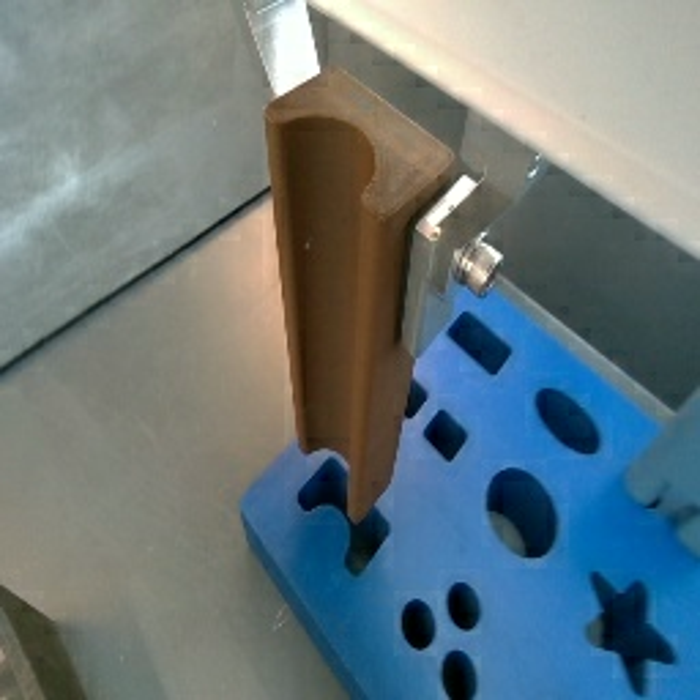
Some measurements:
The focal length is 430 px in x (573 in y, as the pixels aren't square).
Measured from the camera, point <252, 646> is 259mm away.
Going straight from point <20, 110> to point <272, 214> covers 221mm.
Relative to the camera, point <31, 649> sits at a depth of 211mm.
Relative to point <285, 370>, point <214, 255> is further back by 61mm.
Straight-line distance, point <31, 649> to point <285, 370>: 207mm.
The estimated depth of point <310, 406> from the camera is 193mm.
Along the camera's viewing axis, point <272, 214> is 451mm out.
